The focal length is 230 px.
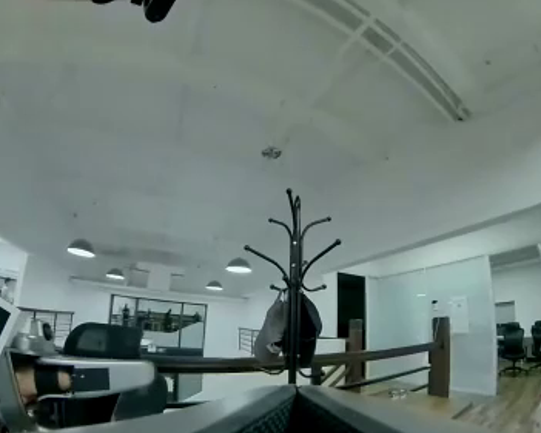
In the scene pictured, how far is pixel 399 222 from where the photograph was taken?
265.1cm

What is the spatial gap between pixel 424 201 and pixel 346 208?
140.3 centimetres

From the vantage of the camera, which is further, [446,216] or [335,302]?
[335,302]

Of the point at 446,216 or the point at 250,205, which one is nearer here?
the point at 446,216

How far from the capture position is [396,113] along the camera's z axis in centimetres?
252.3

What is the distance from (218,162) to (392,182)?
2.60m

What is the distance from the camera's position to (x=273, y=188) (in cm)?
430.5

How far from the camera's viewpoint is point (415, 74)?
1889mm

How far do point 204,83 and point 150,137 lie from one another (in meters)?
1.29

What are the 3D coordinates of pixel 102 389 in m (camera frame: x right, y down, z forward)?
(-0.145, 0.132, 0.138)

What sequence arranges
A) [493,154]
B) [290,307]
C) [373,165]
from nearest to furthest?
[290,307] → [493,154] → [373,165]

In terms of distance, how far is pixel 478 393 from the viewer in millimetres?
2106

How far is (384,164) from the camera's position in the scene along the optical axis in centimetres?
312.1

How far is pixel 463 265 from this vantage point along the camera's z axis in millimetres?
3180

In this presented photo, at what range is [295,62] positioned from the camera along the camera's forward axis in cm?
221.9

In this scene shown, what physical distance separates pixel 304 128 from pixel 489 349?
169.77 inches

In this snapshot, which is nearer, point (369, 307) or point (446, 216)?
point (446, 216)

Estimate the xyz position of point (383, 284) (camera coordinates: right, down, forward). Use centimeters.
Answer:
(253.3, 145.6, 467.9)

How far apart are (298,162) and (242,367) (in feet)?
10.32

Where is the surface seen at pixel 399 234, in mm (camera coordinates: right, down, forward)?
(1579, 176, 2597)

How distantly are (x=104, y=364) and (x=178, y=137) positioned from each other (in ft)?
11.79

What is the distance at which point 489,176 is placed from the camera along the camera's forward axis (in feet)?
5.70

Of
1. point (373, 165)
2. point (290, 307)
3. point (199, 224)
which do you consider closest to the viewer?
point (290, 307)
